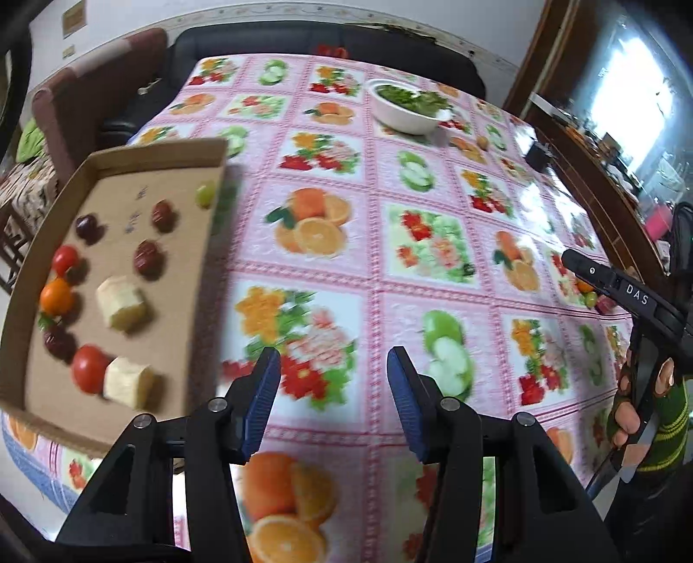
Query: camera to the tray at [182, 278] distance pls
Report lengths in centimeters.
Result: Somewhere near 17.9 cm.
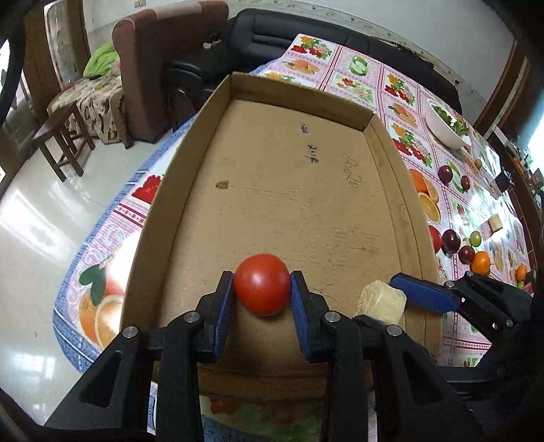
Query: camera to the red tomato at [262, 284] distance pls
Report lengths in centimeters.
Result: Somewhere near 10.1 cm.
